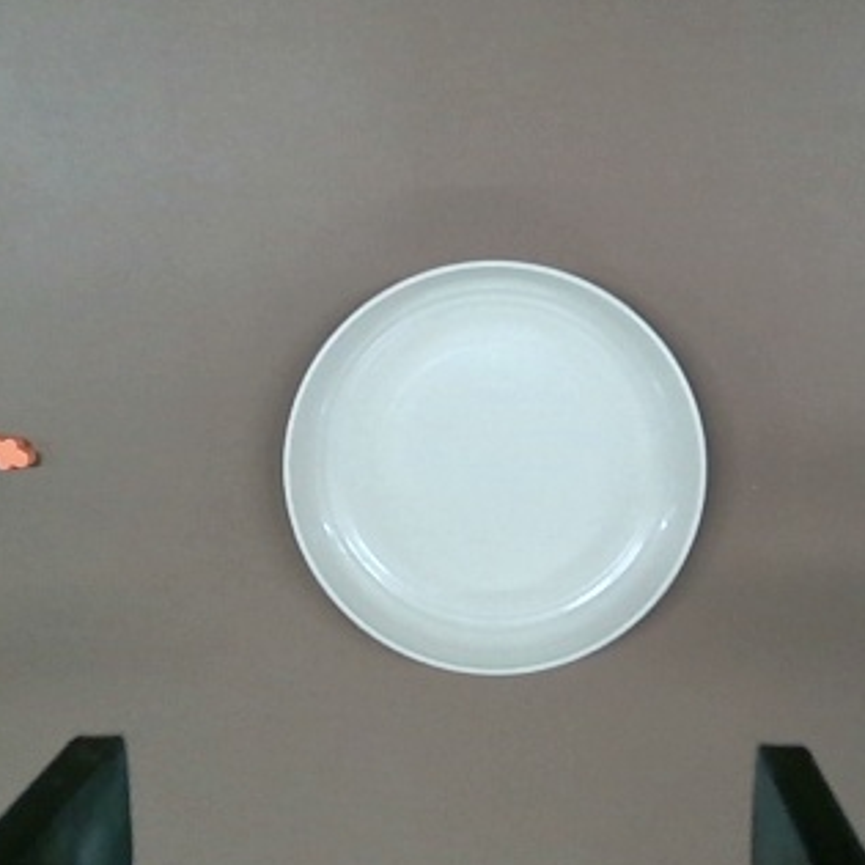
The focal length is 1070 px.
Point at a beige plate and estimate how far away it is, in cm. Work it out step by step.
Pixel: (492, 468)
Endpoints: (284, 468), (707, 468)
Size in pixels = 707 - 284 = 423 px
True size: about 19.9 cm
Depth = focal length * true size / size in pixels = 1070 * 19.9 / 423 = 50.3 cm
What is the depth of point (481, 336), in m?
0.511
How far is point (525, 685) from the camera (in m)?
0.538
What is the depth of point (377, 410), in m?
0.516
